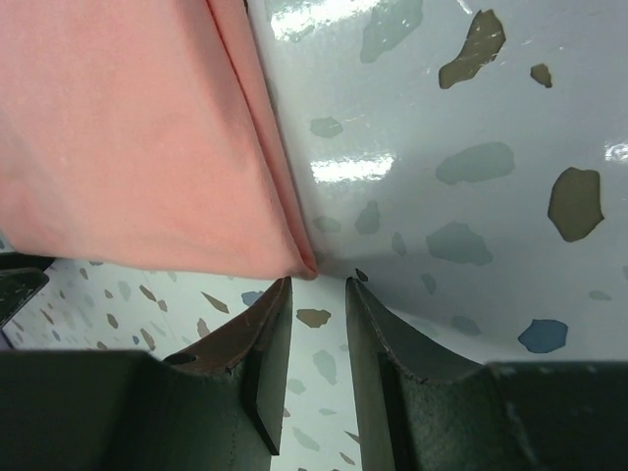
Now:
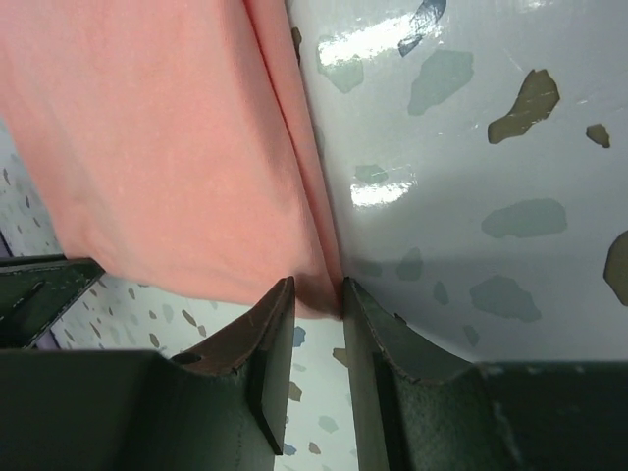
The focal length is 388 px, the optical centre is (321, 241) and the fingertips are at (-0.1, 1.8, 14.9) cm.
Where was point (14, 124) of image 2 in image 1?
out of view
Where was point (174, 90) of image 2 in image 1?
[115, 45]
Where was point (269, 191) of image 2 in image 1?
[224, 150]
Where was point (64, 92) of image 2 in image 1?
out of view
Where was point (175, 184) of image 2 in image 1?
[122, 150]
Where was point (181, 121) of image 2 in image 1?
[125, 79]
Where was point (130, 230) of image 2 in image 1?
[78, 203]
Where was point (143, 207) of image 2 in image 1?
[90, 177]
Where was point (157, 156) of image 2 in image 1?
[102, 120]
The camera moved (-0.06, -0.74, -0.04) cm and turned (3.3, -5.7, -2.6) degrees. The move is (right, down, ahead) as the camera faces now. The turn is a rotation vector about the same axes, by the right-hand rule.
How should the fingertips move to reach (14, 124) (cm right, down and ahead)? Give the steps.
In image 1: out of view, so can't triangulate
Estimated depth ≈ 24.0 cm
Right of the camera ≈ -19.4 cm
Down from the camera ≈ -7.4 cm
Offset = (right, down, depth) - fingertips = (-19.4, -7.4, 24.0) - (-0.1, 1.8, 14.9) = (-19.3, -9.2, 9.1) cm
Between the fingers? no
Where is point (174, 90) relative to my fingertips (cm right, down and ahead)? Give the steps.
In image 1: (115, 45)
Lens distortion: small, but the parallax is too slight for a reliable depth
Estimated depth ≈ 14.8 cm
Right of the camera = (x - centre x) * depth / focal length = (174 - 321) * 14.8 / 388 = -5.6 cm
Down from the camera = (y - centre y) * depth / focal length = (90 - 241) * 14.8 / 388 = -5.8 cm
Offset = (right, down, depth) - fingertips = (-5.6, -5.8, 14.8) - (-0.1, 1.8, 14.9) = (-5.5, -7.6, -0.1) cm
Between the fingers? no
